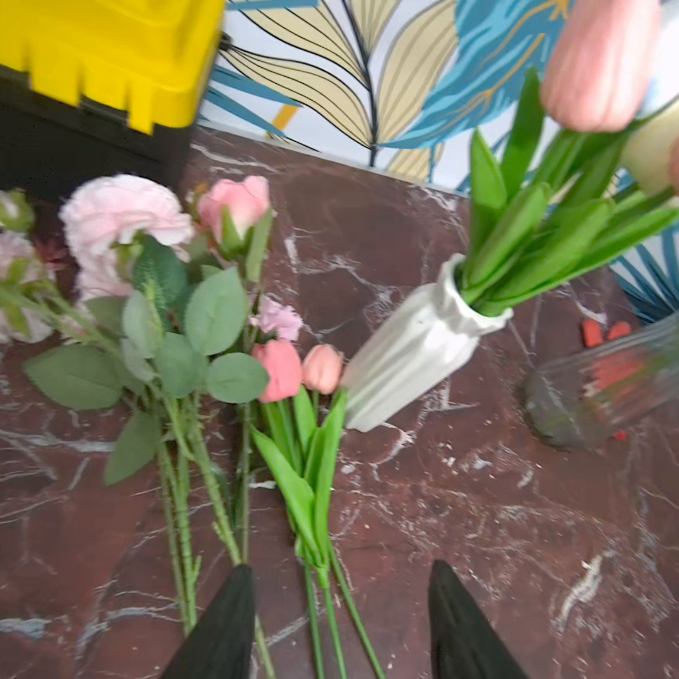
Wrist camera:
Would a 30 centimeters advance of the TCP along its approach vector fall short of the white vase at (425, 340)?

No.

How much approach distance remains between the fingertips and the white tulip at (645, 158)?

Something like 12.1 centimeters.

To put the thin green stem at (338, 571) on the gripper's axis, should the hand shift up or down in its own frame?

You'd move down.

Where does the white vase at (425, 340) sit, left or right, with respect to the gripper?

right

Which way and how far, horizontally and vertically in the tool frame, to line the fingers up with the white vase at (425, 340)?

To line the gripper up with the white vase at (425, 340) in its own frame, it should move 5.7 centimeters to the right and 2.5 centimeters down.

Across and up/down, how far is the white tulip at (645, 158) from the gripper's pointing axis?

Shift 12.9 centimeters to the right and 8.1 centimeters up.

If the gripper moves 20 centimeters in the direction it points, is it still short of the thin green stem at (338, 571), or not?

No.

